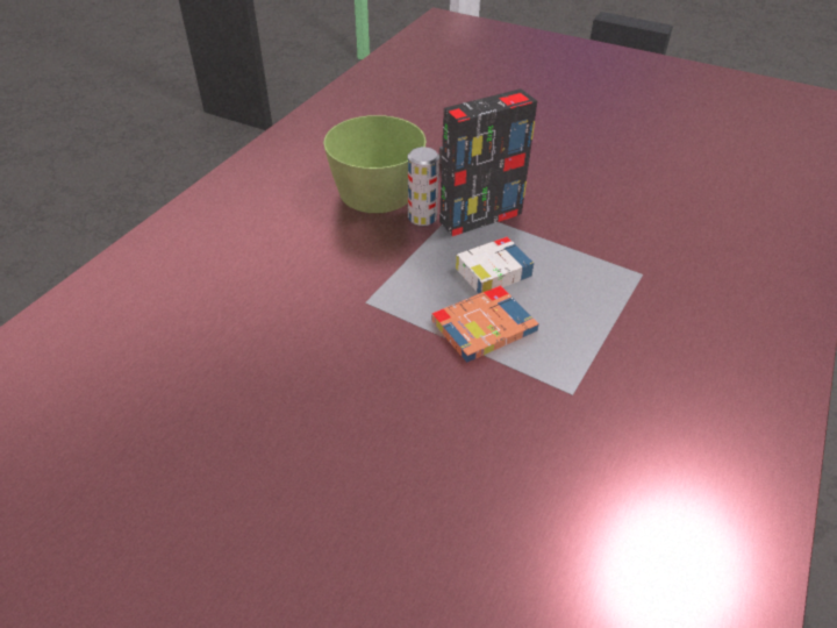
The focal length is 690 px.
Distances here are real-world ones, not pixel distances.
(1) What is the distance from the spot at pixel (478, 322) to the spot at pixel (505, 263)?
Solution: roughly 133mm
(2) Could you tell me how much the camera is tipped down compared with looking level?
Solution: roughly 44 deg
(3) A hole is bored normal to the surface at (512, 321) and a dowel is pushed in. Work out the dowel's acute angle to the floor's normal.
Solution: roughly 0 deg
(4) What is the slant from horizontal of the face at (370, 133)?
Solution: roughly 81 deg
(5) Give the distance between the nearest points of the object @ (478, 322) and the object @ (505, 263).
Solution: roughly 7mm
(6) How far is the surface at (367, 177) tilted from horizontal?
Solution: roughly 82 deg
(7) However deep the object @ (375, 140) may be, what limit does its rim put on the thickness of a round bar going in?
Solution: roughly 179mm
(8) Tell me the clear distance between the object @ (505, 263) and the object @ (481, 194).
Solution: roughly 75mm
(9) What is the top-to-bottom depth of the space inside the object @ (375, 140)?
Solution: roughly 103mm
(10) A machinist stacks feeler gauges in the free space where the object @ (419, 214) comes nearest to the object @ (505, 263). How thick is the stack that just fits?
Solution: roughly 123mm
